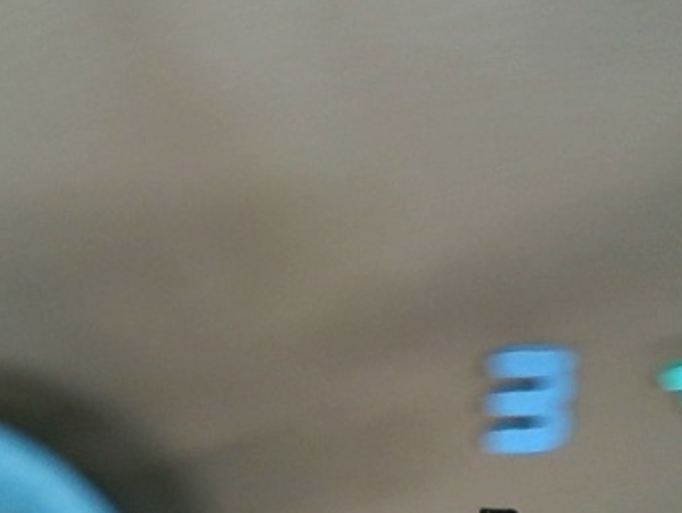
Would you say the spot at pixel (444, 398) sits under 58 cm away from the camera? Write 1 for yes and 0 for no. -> 1
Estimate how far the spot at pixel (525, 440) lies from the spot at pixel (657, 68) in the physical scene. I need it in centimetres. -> 12.9
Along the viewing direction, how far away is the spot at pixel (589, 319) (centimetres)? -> 26.3
